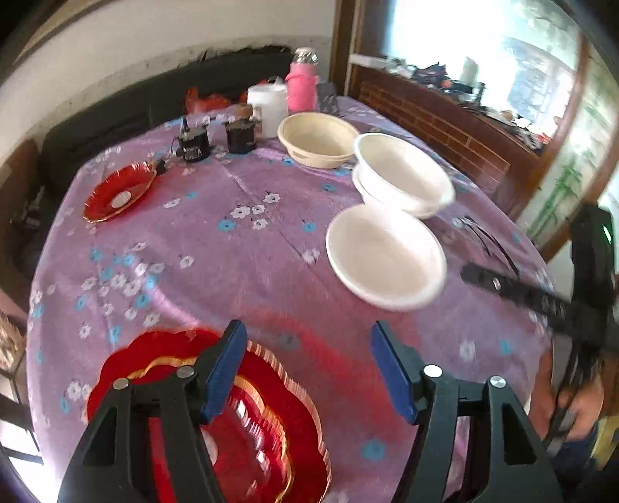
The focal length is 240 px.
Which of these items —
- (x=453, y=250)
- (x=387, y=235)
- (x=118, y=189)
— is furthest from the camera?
(x=118, y=189)

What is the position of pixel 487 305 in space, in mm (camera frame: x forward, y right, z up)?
(250, 240, -60)

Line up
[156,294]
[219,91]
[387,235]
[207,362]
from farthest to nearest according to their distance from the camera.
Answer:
[219,91] → [387,235] → [156,294] → [207,362]

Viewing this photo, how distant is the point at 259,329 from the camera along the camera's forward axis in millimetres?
222

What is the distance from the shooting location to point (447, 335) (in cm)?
22.6

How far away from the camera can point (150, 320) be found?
21.3cm

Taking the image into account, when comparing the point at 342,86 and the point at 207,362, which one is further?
the point at 342,86

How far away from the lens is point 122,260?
0.254 metres

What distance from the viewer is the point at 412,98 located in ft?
2.923

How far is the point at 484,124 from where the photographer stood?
660 millimetres

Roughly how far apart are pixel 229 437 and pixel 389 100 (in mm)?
1436

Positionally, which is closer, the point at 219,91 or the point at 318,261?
the point at 318,261

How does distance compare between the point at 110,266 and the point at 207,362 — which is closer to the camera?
the point at 207,362

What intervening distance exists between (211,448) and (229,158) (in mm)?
443

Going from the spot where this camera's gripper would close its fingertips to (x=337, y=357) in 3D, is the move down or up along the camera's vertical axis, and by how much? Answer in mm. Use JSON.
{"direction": "down", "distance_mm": 55}

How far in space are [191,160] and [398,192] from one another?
376mm

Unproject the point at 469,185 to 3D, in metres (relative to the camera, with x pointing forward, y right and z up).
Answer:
(0.402, 0.340, 0.161)

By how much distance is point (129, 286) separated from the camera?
23.4 cm

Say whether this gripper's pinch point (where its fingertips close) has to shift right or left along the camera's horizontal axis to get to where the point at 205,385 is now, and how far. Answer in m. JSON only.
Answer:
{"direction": "left", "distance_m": 0.036}

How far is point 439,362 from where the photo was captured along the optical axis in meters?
0.208

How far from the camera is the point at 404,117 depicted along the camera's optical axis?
0.993 m

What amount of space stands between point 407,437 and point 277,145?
1.630ft

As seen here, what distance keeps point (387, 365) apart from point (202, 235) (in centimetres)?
27.2

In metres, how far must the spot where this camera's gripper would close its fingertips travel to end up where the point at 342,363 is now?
0.102

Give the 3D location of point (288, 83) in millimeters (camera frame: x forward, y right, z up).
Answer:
(499, -54, 469)

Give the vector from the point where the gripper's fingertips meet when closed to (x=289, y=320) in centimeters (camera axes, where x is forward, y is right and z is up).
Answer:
(9.9, -1.9, -2.4)

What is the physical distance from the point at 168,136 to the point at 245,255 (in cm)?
46.3
